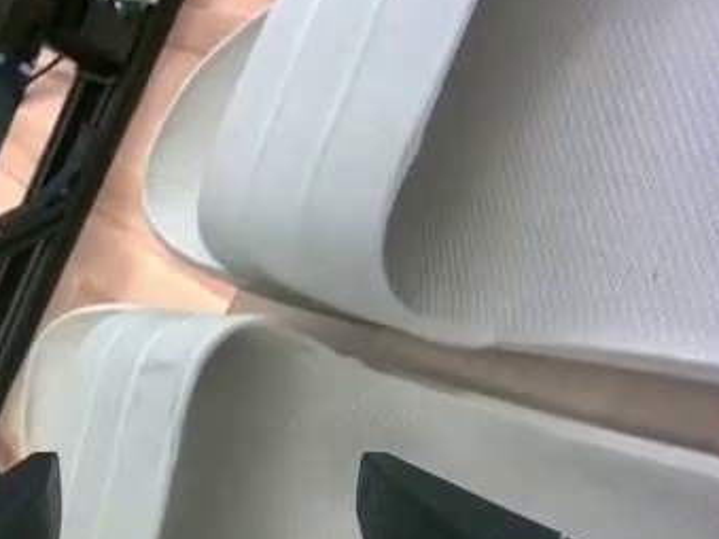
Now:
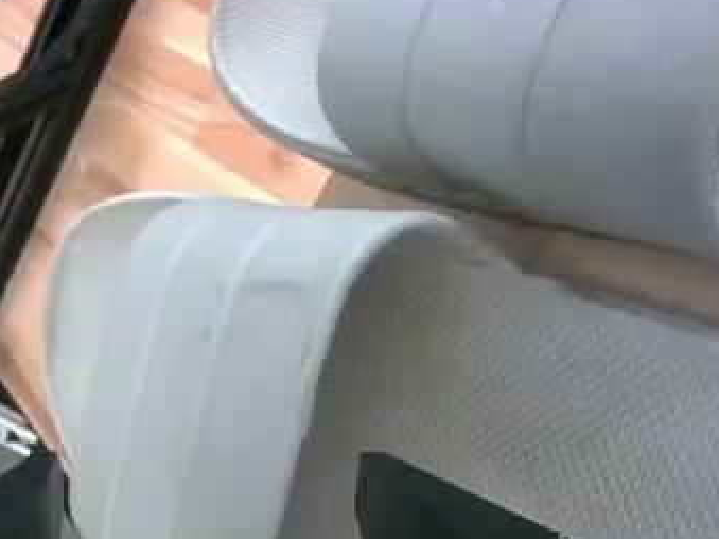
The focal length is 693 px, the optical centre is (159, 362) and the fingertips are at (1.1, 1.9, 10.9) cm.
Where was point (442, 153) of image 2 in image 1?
[273, 265]
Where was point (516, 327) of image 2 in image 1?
[330, 394]
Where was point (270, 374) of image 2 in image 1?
[152, 430]
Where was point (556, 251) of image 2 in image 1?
[384, 343]
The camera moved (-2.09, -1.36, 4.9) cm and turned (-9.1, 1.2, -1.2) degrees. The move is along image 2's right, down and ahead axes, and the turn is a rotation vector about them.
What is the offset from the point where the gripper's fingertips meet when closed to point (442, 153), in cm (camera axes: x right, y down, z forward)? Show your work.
In image 1: (273, 265)
Lens distortion: small
Without the rotation = (273, 265) rotated by (9.1, -1.2, 1.2) degrees = (265, 152)
Shift in x = 265 - 442 = -177 px
Pixels from centre = 265 - 159 = 106 px
Depth = (focal length × move right - pixels from centre × move ahead) / shift = (693 × (-2.09) - 106 × 4.9) / (-177) = (-1448.37 - 519.4) / (-177) = -1967.77 / (-177) = 11.1 cm
Right of the camera = (x - centre x) × depth / focal length = (442 - 159) × 11.1 / 693 = 4.5 cm
Down from the camera = (y - centre y) × depth / focal length = (153 - 362) × 11.1 / 693 = -3.3 cm
From the fingertips = (right, down, depth) - fingertips = (4.5, -3.3, 11.1) - (1.1, 1.9, 10.9) = (3.4, -5.2, 0.2) cm
Between the fingers? no
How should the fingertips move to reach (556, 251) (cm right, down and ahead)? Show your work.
In image 1: (384, 343)
Lens distortion: small
Without the rotation = (384, 343) rotated by (9.1, -1.2, 1.2) degrees = (373, 237)
Shift in x = 373 - 556 = -183 px
Pixels from centre = 373 - 159 = 214 px
Depth = (focal length × move right - pixels from centre × move ahead) / shift = (693 × (-2.09) - 214 × 4.9) / (-183) = (-1448.37 - 1048.6) / (-183) = -2496.97 / (-183) = 13.6 cm
Right of the camera ≈ 7.9 cm
Down from the camera ≈ -2.2 cm
From the fingertips = (right, down, depth) - fingertips = (7.9, -2.2, 13.6) - (1.1, 1.9, 10.9) = (6.8, -4.1, 2.7) cm
Between the fingers? no
